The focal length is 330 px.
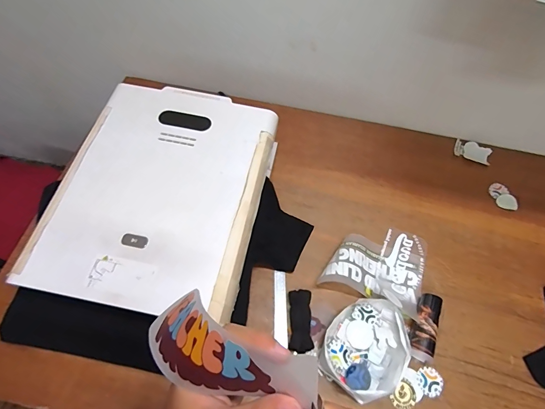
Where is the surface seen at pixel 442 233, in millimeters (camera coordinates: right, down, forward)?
(440, 76, 859)

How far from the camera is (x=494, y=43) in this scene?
0.906m

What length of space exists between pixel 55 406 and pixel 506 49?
136.9 centimetres

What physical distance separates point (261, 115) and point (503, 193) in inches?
27.93

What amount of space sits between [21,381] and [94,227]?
1.115ft

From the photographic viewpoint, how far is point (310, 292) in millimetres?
755

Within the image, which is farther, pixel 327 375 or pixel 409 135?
pixel 409 135

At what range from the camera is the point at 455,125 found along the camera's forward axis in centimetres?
106.2

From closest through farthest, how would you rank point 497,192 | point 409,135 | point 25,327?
point 25,327 < point 497,192 < point 409,135

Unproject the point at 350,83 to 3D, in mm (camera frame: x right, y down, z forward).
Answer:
(239, -370, 1013)

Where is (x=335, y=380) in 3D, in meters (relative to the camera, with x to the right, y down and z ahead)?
(0.127, 0.355, 0.667)

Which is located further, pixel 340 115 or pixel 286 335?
pixel 340 115

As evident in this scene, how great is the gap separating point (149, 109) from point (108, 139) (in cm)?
11.4

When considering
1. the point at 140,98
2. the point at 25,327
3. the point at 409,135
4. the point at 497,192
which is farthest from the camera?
the point at 409,135

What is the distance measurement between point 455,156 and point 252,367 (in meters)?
0.986

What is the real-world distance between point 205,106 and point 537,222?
928 mm

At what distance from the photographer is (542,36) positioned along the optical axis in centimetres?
87.1

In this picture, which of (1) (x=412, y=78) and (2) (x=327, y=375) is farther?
(1) (x=412, y=78)

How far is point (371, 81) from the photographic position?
3.317 ft

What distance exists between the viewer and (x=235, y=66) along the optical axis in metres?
0.994

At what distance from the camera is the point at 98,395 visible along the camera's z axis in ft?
2.158

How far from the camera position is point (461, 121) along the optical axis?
3.454 feet

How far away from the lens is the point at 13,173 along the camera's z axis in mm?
1158
